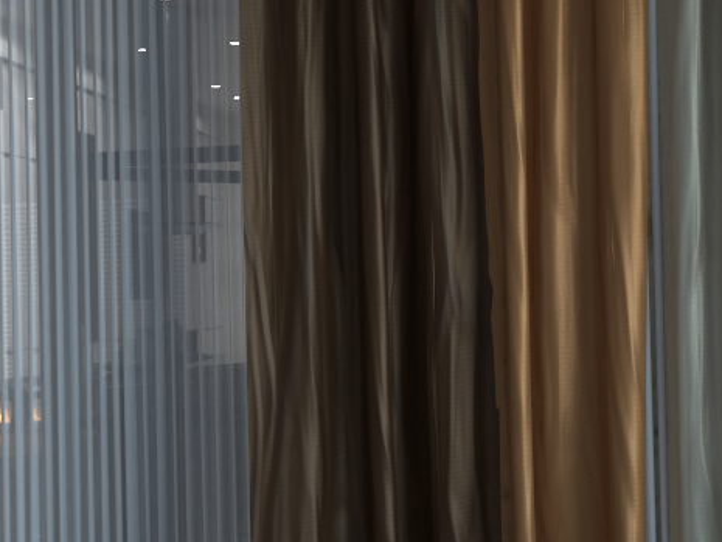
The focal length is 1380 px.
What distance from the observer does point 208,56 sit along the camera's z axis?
2340 mm

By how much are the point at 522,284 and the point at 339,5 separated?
540 millimetres

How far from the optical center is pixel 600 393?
2.17m

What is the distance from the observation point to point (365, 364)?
2.20 meters

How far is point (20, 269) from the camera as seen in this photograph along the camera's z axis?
2.40 metres

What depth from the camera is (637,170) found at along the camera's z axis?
84.4 inches

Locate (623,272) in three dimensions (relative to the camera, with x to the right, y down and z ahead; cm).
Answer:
(39, 0, 213)

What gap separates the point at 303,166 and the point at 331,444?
444 mm

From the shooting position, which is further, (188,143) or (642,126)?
(188,143)

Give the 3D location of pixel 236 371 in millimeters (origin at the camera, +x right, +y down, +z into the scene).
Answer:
(-211, 171, 2326)

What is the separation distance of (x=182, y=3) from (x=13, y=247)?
20.6 inches

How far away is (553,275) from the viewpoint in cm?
218

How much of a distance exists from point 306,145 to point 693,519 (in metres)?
0.82

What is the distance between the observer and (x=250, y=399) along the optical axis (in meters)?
2.16

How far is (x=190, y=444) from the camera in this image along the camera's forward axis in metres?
2.33

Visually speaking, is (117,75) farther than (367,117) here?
Yes

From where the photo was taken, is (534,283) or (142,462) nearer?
(534,283)

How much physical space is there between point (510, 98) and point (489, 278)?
0.29 meters

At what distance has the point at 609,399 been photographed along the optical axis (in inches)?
84.1

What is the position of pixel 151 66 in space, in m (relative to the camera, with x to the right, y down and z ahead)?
(-0.36, -0.35, 2.35)

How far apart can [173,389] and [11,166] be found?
49 cm
